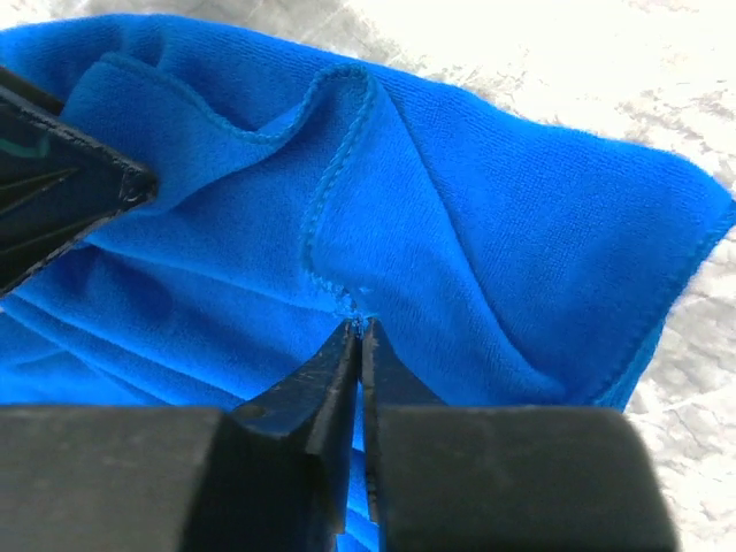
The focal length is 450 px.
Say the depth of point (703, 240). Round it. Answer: It's roughly 15 centimeters from the lens.
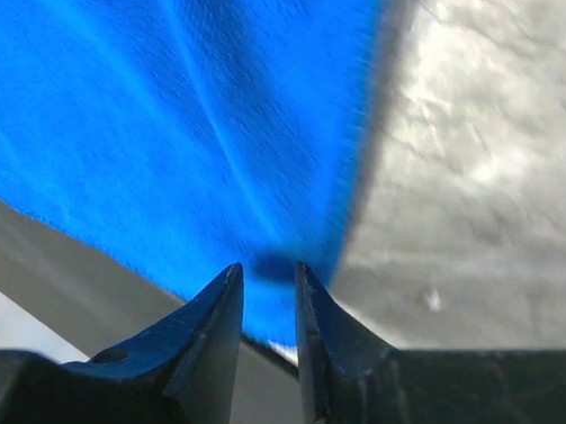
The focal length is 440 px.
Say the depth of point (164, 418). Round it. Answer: It's roughly 6 centimeters from the lens.
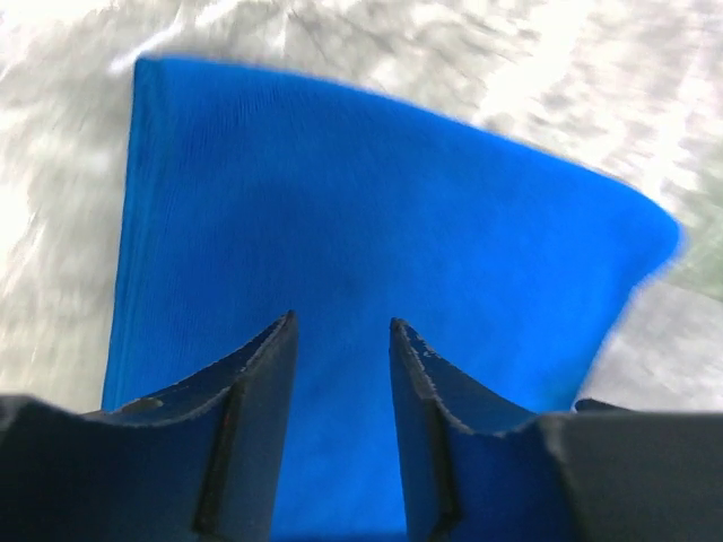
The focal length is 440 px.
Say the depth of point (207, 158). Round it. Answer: It's roughly 14 centimeters from the lens.
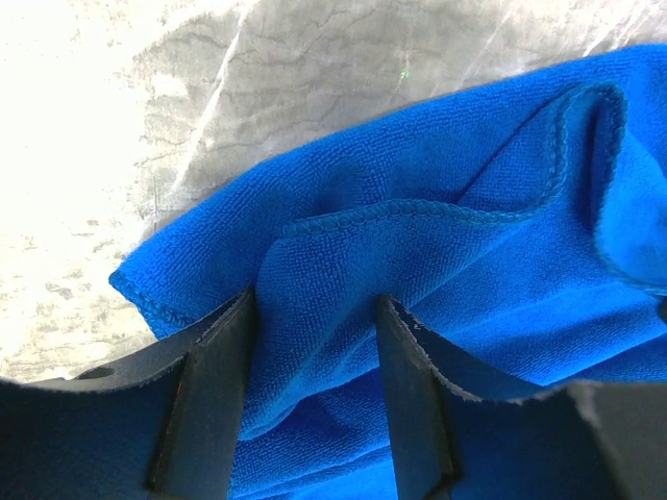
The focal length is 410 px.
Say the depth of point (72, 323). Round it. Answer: It's roughly 14 centimeters from the lens.
